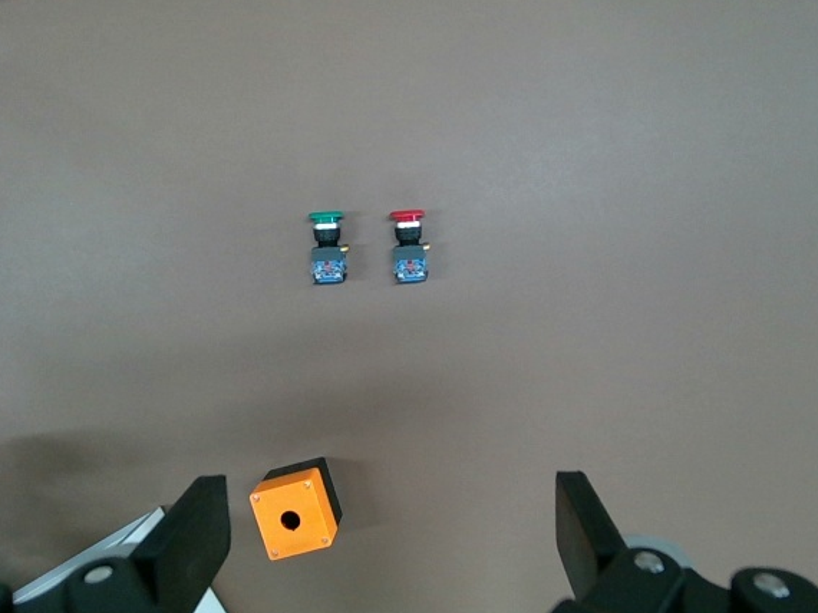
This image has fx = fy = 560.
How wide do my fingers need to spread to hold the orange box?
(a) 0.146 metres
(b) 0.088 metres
(b)
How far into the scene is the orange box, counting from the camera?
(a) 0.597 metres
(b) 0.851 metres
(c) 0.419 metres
(a)
